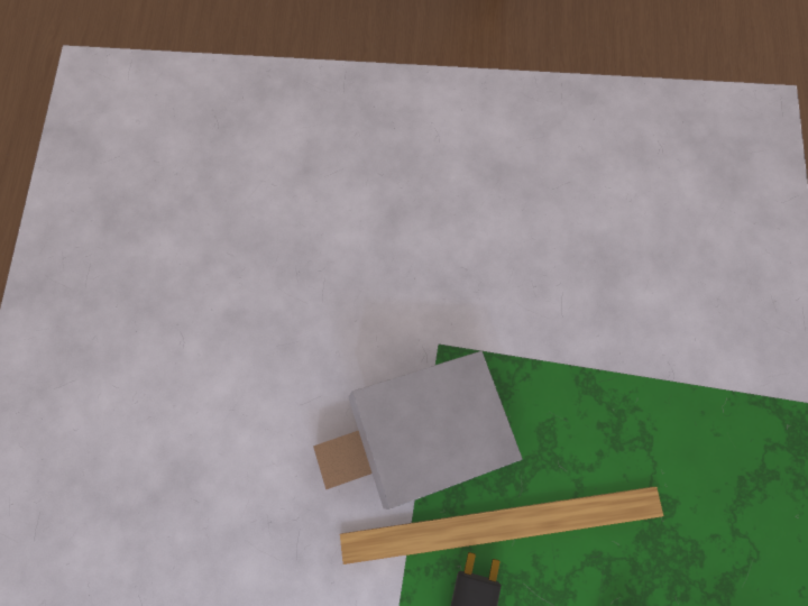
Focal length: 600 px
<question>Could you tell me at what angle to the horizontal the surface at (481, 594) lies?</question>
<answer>0 degrees.</answer>
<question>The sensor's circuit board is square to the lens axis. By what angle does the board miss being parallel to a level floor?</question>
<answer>14 degrees.</answer>
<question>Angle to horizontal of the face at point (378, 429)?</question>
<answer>12 degrees.</answer>
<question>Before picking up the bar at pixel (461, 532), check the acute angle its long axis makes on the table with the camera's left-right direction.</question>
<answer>8 degrees.</answer>
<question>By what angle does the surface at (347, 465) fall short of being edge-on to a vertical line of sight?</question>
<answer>90 degrees.</answer>
